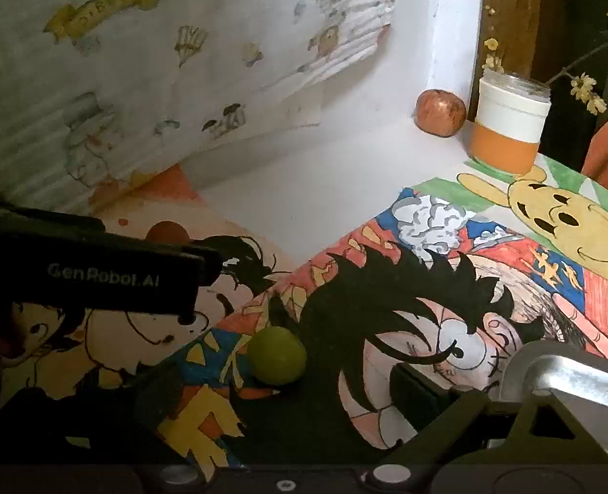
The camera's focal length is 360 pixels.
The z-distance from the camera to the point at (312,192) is 292 mm.
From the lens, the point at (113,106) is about 188 mm away.
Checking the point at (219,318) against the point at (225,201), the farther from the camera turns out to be the point at (225,201).
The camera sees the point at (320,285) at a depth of 207 mm.
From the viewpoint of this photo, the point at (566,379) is 144 mm away.
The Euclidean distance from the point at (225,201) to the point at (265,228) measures 48 mm.
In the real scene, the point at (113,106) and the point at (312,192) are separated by 166 mm, point to point.
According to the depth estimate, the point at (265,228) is 251 mm from the camera.
